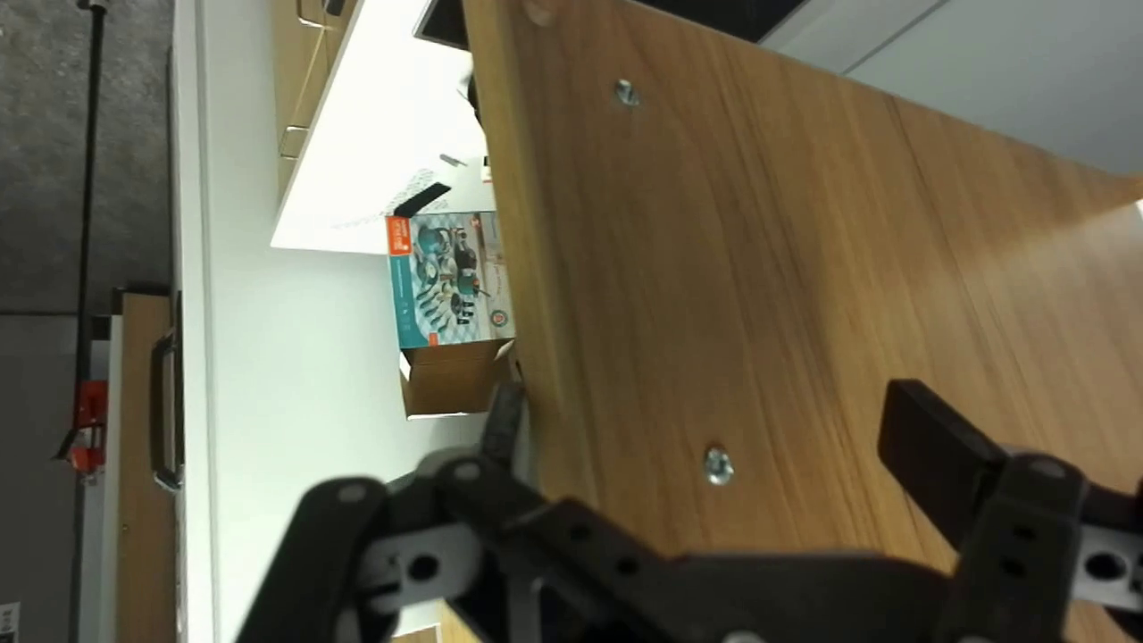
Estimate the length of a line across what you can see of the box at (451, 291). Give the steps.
True span ≈ 42.1 cm
Edges: (443, 213), (464, 413)
Span in the image = √((464 − 443)² + (413 − 213)²) = 201 px
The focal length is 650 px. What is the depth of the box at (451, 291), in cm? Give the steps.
Depth = focal length × true span ÷ span in the image = 650 × 42.1 ÷ 201 = 136.1 cm
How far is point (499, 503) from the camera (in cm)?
10.6
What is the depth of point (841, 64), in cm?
99.9
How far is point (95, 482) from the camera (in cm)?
349.3
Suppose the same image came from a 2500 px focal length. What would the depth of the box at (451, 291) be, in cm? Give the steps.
Depth = focal length × true span ÷ span in the image = 2500 × 42.1 ÷ 201 = 523.6 cm
